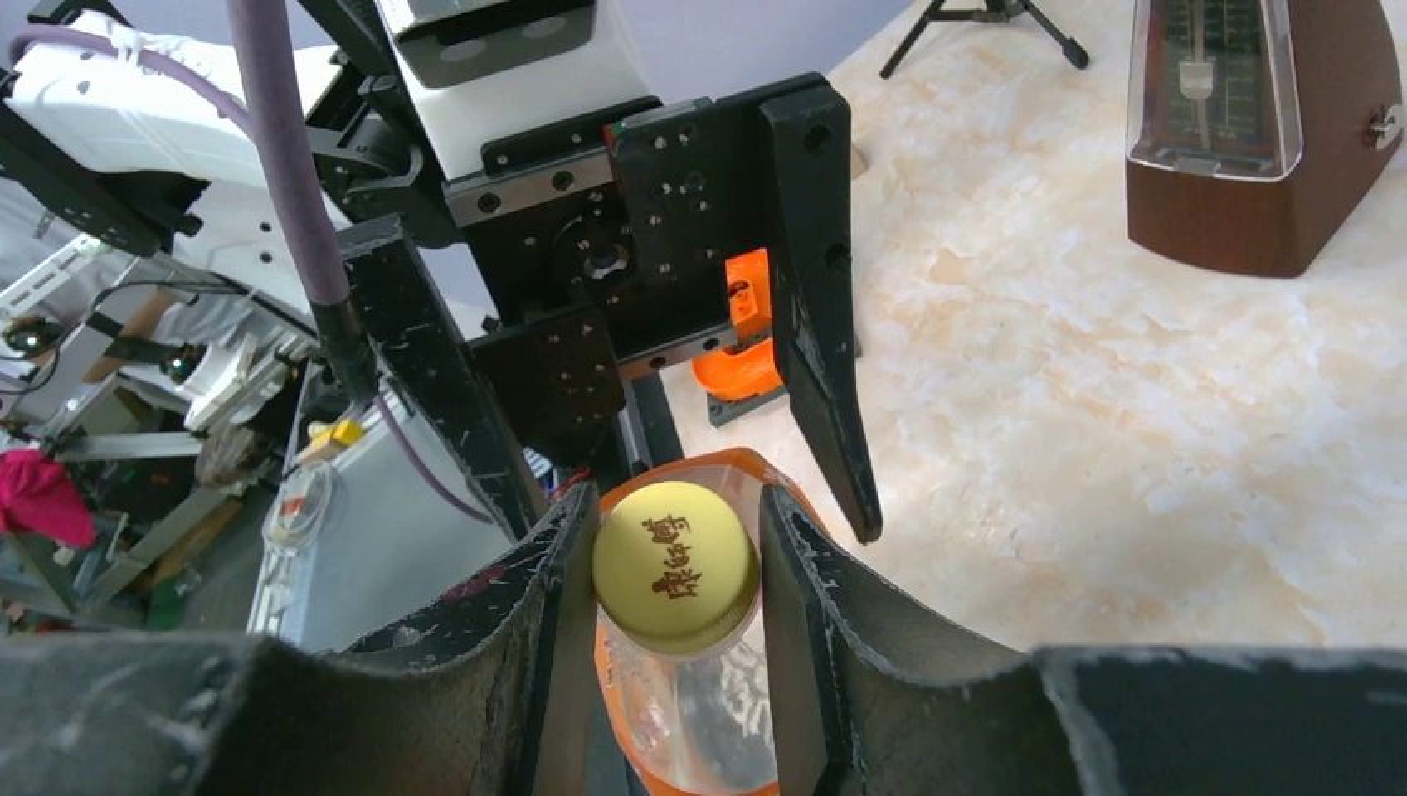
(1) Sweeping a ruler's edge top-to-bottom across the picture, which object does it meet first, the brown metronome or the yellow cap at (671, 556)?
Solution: the brown metronome
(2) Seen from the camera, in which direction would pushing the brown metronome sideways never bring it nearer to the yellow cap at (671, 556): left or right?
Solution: right
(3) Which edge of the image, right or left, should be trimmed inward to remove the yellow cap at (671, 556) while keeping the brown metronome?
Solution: left
